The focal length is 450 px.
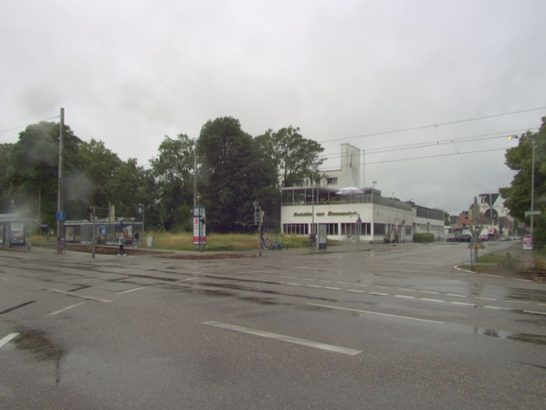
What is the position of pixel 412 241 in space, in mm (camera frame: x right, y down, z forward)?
(21860, 5656, 72983)

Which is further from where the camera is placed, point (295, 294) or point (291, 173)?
point (291, 173)

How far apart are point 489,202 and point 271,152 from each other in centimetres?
4837

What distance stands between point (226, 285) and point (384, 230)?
1995 inches

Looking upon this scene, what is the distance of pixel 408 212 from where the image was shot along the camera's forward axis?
71.8m

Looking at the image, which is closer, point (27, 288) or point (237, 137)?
point (27, 288)

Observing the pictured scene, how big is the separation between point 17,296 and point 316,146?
221ft

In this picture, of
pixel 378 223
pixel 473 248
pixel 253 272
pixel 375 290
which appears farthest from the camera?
pixel 378 223

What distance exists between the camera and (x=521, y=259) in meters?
22.6

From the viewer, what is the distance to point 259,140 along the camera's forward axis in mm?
70275

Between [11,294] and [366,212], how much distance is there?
50190 mm

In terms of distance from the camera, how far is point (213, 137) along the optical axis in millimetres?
65176

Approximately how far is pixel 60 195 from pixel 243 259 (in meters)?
51.1

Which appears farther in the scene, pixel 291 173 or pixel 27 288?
pixel 291 173

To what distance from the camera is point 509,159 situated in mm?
50345

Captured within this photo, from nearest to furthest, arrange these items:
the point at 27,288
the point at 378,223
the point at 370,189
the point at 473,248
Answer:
1. the point at 27,288
2. the point at 473,248
3. the point at 378,223
4. the point at 370,189

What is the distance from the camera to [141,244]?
44693mm

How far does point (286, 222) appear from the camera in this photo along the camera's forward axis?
62.8m

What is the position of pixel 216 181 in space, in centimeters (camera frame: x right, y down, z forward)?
(-843, -342, 6609)

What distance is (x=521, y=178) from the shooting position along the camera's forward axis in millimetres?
50809

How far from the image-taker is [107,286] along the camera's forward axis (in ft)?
41.0

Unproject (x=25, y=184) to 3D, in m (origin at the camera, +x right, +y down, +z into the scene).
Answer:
(-38.78, -3.10, 67.44)

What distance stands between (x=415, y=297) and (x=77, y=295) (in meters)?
8.39
